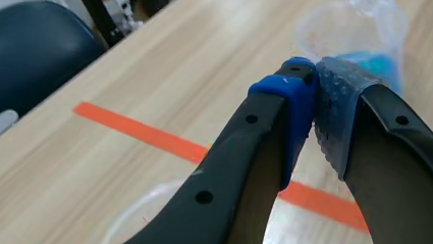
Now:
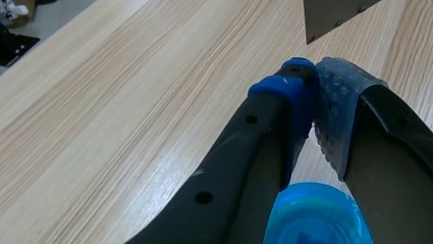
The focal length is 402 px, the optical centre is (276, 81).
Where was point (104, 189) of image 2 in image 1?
[214, 78]
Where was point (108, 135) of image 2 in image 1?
[216, 51]
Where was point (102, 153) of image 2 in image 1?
[212, 60]
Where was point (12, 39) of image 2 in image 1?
hidden
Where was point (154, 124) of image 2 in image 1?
[248, 42]
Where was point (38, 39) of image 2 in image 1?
hidden
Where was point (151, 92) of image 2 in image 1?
[246, 25]
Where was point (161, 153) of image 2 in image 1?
[253, 58]
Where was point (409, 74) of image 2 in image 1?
out of view
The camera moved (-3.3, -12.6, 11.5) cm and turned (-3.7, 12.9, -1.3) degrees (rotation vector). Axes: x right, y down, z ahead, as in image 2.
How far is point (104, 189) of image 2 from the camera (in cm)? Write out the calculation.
Match in image 1: (214, 78)
Lens distortion: small
Corrected for the turn = (214, 78) rotated by (3.7, -12.9, 1.3) degrees = (116, 48)
Disparity in y = 48 − 189 = -141 px
Pixels from centre = 48 − 81 = -33 px
Depth = (focal length × move down − pixels from centre × move ahead) / disparity = (402 × (-12.6) − (-33) × 11.5) / (-141) = (-5065.2 − (-379.5)) / (-141) = -4685.7 / (-141) = 33.2 cm
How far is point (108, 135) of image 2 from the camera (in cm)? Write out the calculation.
Match in image 1: (216, 51)
Lens distortion: small
Corrected for the turn = (216, 51) rotated by (3.7, -12.9, 1.3) degrees = (119, 19)
Disparity in y = 19 − 135 = -116 px
Pixels from centre = 19 − 81 = -62 px
Depth = (focal length × move down − pixels from centre × move ahead) / disparity = (402 × (-12.6) − (-62) × 11.5) / (-116) = (-5065.2 − (-713)) / (-116) = -4352.2 / (-116) = 37.5 cm
